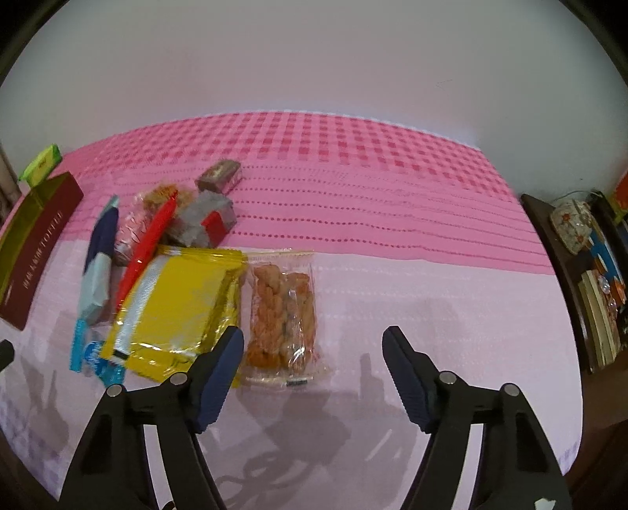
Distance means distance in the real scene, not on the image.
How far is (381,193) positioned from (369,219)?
1.78 inches

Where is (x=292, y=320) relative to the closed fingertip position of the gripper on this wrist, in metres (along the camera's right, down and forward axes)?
(-0.014, -0.003, 0.017)

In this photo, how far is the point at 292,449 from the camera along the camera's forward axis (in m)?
0.12

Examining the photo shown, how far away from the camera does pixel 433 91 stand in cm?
30.2

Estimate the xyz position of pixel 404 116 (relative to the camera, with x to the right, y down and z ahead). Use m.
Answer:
(0.163, -0.268, 0.352)

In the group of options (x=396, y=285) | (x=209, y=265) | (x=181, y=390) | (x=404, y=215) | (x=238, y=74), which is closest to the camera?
(x=181, y=390)

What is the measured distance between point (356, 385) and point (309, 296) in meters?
0.07

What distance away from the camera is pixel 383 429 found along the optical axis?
0.13 meters

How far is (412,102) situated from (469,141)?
0.15m

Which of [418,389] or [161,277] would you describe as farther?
[161,277]

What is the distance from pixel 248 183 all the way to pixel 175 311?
0.539 ft

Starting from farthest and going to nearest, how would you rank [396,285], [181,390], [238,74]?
[238,74], [396,285], [181,390]

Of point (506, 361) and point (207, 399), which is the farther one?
point (506, 361)

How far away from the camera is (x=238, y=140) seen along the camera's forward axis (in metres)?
0.29

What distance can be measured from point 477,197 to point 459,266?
0.14 metres

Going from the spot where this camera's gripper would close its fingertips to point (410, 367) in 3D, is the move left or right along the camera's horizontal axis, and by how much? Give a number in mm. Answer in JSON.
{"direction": "right", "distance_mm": 35}

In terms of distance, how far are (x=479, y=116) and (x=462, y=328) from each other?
42.0 cm

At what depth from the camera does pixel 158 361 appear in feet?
0.35

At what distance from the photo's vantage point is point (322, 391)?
0.463 ft

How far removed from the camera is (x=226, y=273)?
0.15m

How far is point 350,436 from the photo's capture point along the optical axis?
0.411 ft

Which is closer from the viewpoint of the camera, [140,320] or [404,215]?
[140,320]

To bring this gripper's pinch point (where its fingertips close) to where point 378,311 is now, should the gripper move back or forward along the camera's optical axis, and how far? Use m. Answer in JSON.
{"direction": "forward", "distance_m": 0.044}

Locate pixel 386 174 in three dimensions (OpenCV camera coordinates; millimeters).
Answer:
(88, -111, 268)

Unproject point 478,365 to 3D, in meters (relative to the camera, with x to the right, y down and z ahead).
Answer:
(0.134, 0.080, 0.151)

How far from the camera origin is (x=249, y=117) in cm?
33.8

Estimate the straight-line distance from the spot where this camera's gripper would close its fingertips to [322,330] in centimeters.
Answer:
3.6
